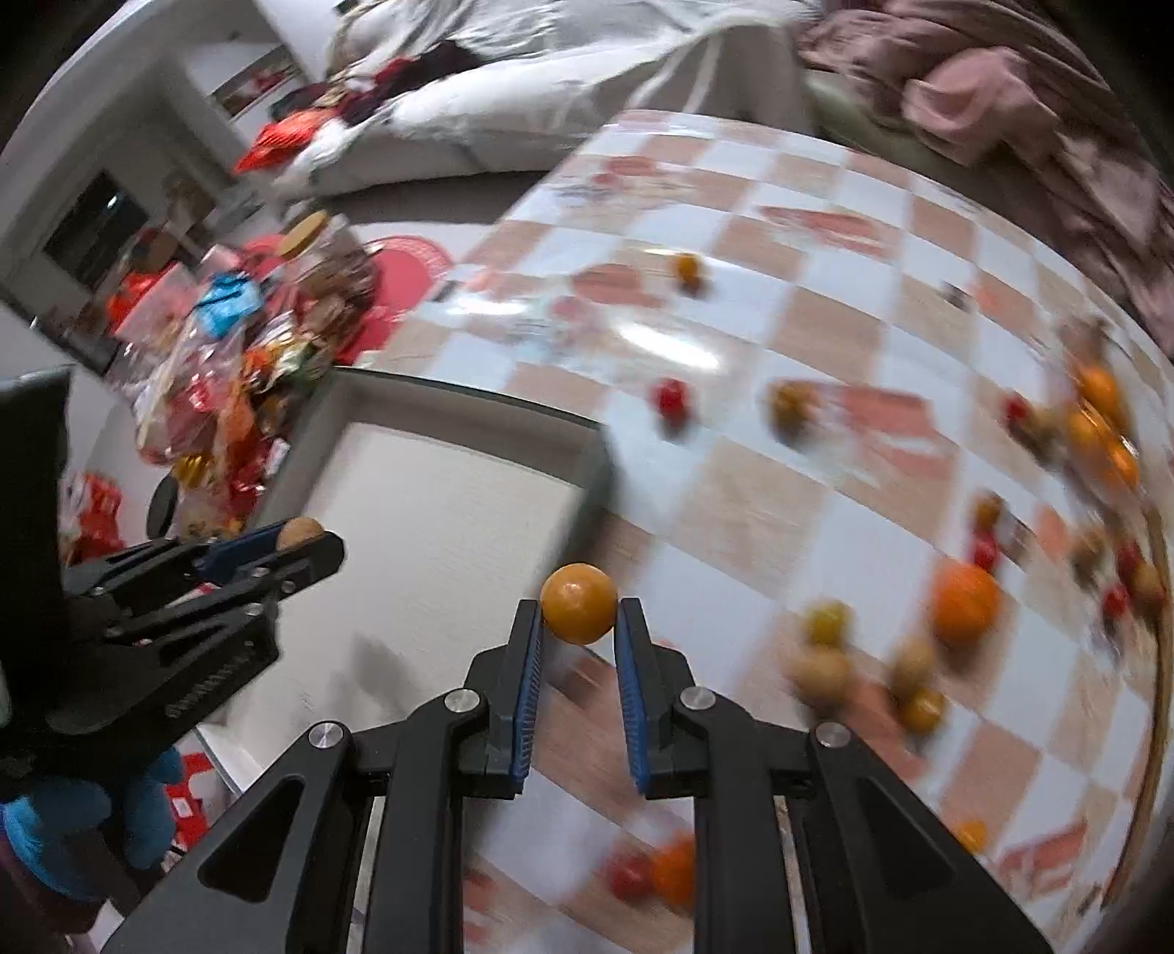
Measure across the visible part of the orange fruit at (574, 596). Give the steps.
Physical size ≈ 2.1 cm
Endpoints: (556, 570), (601, 636)
Apparent size = sqrt((601 - 556)^2 + (636 - 570)^2) = 80 px
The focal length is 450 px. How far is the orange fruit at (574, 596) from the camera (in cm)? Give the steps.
Depth = focal length * physical size / apparent size = 450 * 2.1 / 80 = 11.8 cm
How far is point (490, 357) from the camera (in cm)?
28.2
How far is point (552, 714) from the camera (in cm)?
19.5
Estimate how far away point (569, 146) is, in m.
0.873
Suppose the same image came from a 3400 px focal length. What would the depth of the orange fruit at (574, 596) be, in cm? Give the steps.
Depth = focal length * physical size / apparent size = 3400 * 2.1 / 80 = 89.2 cm
